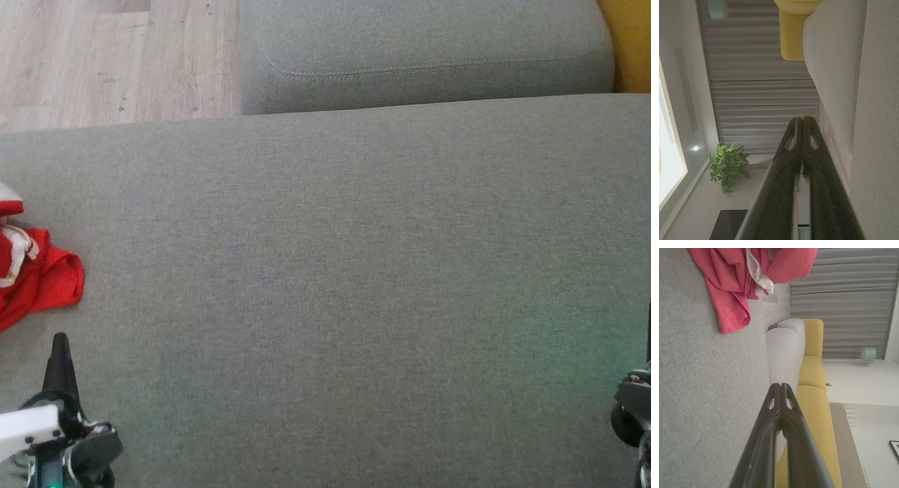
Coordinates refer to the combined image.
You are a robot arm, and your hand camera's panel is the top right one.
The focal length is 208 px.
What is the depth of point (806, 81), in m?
3.854
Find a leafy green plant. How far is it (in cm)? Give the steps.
Location: (728, 166)
Opposite edges: (727, 145), (730, 192)
Span in pixels = sqrt((730 - 727)^2 + (192 - 145)^2) = 47 px
Physical span ≈ 77.2 cm
Distance from the camera = focal length * physical span / span in pixels = 208 * 77.2 / 47 = 341.7 cm
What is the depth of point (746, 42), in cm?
361.0
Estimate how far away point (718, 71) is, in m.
3.770
